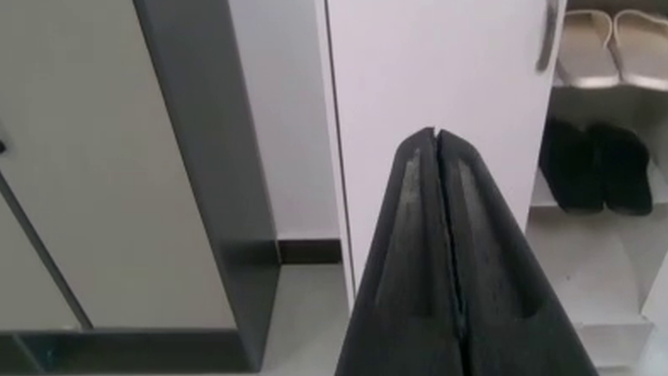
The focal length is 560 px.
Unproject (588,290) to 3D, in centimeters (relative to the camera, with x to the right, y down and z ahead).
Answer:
(47.3, 19.2, 103.0)

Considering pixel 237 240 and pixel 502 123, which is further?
pixel 237 240

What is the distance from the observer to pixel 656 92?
3.013 ft

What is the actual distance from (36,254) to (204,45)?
0.433 meters

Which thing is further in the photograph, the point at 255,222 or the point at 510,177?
the point at 255,222

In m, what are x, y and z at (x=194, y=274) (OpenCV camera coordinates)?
(-0.227, 0.141, 0.953)

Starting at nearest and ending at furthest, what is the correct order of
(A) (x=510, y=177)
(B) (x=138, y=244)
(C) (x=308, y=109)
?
(A) (x=510, y=177) < (B) (x=138, y=244) < (C) (x=308, y=109)

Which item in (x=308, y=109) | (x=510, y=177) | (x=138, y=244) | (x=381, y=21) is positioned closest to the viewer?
(x=381, y=21)

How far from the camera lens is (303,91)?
1.066 metres

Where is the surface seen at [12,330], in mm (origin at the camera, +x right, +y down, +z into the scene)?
(-580, 258, 1094)

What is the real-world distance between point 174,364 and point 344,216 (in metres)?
0.551

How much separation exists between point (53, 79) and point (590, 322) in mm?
917

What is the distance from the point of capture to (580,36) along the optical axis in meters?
0.790

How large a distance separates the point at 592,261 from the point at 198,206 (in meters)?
0.741

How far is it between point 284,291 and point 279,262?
79mm

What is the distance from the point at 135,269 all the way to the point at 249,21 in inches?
17.76

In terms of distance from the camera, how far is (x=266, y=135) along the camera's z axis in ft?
3.742

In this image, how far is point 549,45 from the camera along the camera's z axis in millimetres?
635

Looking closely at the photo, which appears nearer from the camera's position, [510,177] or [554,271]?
[510,177]

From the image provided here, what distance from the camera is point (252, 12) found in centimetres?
97.2

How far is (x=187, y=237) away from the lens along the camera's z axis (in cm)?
89.3

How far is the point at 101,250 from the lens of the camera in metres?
0.931

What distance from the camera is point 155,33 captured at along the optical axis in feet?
2.214
